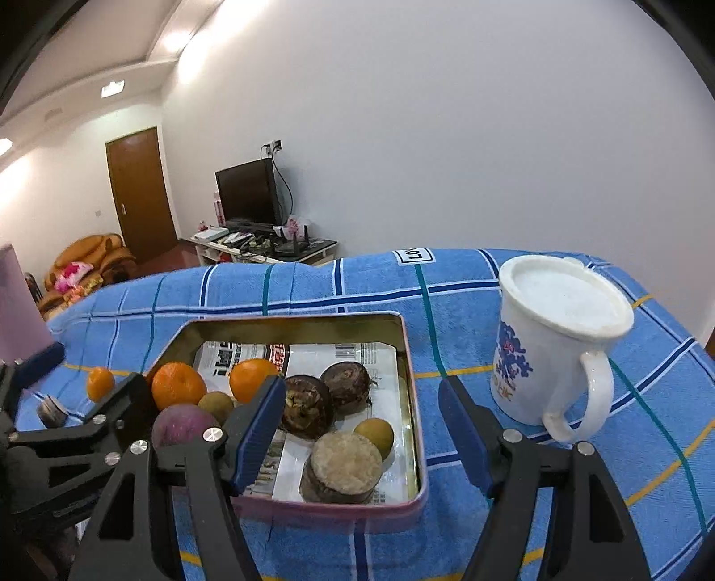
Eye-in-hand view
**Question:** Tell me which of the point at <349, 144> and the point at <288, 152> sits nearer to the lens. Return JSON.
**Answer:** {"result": "point at <349, 144>"}

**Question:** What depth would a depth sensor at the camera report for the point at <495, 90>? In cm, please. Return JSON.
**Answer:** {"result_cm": 68.7}

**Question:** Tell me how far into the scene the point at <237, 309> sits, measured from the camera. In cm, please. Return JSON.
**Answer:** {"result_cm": 26.0}

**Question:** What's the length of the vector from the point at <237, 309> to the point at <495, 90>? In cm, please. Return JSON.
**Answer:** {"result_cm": 111.4}

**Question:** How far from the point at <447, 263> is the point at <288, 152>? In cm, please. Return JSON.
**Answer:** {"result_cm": 160.6}

